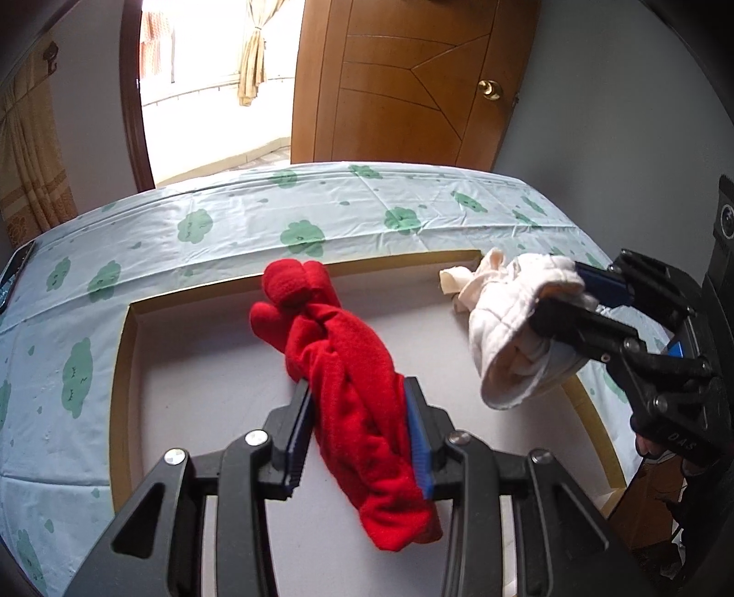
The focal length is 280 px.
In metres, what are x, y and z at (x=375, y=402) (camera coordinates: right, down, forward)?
(0.005, 0.033, 0.096)

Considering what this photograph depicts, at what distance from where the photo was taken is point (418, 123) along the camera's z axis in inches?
29.44

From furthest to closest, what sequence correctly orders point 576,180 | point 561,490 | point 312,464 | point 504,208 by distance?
point 576,180
point 504,208
point 312,464
point 561,490

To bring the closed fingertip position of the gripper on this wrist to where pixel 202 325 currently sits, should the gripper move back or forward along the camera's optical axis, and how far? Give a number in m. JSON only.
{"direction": "forward", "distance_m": 0.030}

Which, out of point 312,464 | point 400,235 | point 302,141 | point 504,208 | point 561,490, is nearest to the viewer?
point 561,490

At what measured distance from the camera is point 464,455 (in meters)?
0.069

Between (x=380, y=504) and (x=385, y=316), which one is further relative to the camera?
(x=385, y=316)

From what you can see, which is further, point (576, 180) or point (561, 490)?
point (576, 180)

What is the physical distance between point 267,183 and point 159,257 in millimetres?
167

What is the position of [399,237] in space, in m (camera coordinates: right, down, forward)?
(0.036, -0.068, 0.259)

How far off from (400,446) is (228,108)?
2711 mm

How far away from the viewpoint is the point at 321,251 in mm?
233

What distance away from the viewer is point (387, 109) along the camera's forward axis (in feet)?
2.564

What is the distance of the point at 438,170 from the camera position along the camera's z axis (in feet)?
1.358

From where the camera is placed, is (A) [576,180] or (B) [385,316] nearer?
(B) [385,316]

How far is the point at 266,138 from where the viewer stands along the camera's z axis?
7.263ft

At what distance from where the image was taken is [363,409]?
95 mm

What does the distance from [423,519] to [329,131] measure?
4.084 feet

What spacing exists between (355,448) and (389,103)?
3.326 feet

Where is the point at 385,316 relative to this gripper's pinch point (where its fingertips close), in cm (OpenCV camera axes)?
(1.6, -3.0, 5.9)

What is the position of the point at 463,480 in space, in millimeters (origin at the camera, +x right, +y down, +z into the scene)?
(27, 45, 60)

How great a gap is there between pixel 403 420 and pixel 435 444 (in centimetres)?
2.0

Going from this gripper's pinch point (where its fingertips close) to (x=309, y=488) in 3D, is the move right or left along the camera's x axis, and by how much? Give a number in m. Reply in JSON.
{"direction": "left", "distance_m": 0.025}

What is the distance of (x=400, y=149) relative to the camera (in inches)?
33.65

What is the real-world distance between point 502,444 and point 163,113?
2.616m

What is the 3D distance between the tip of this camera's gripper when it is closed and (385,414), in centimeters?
3.8

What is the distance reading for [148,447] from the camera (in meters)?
0.106
